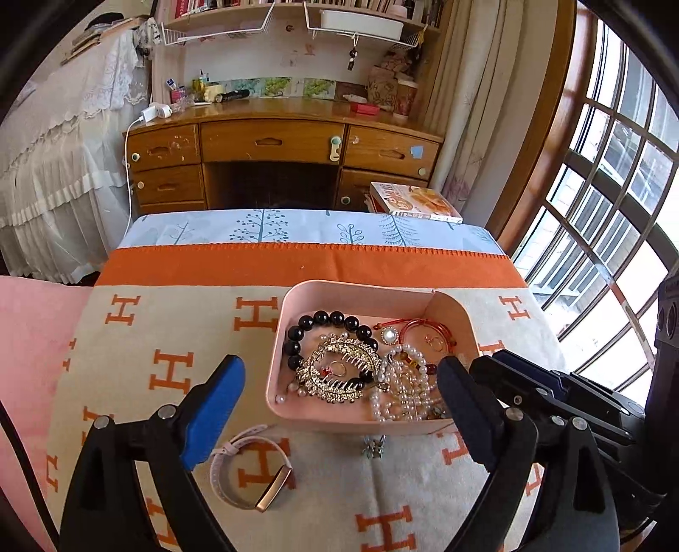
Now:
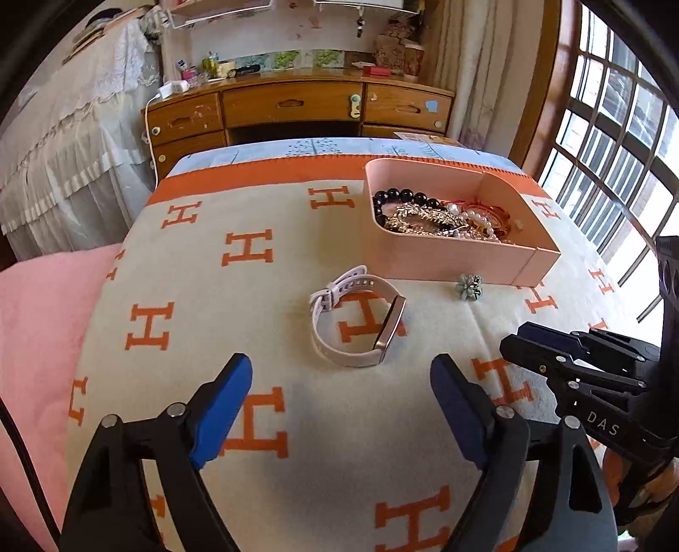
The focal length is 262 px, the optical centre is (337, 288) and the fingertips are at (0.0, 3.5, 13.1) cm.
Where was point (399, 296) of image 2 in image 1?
[286, 465]
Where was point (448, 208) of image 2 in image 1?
[381, 338]
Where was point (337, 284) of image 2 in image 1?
[233, 443]
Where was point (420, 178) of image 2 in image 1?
[355, 298]
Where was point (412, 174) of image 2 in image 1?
[345, 296]
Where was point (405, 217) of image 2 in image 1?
[322, 359]
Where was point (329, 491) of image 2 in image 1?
out of view
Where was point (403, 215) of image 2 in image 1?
[319, 359]
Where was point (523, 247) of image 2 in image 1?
[437, 422]
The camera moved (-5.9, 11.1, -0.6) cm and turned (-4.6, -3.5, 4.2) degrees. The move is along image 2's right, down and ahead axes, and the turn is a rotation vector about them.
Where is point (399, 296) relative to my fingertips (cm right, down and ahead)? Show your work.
In image 1: (286, 465)
Lens distortion: too large to triangulate
Depth by eye ≈ 16.7 cm
Right of the camera = (x - centre x) × depth / focal length = (399 - 337) × 16.7 / 262 = 4.0 cm
Down from the camera = (y - centre y) × depth / focal length = (296 - 288) × 16.7 / 262 = 0.5 cm
Offset = (right, down, depth) - fingertips = (4.0, 0.5, 16.7) - (0.0, 3.5, 13.1) = (4.0, -3.0, 3.6) cm
Would the fingertips close on that exact spot? no
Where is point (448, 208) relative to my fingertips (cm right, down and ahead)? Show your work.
In image 1: (381, 338)
Lens distortion: too large to triangulate
Depth by eye ≈ 26.3 cm
Right of the camera ≈ 12.3 cm
Down from the camera ≈ -8.9 cm
Offset = (right, down, depth) - fingertips = (12.3, -8.9, 26.3) - (0.0, 3.5, 13.1) = (12.3, -12.4, 13.2) cm
Would the fingertips close on that exact spot? no
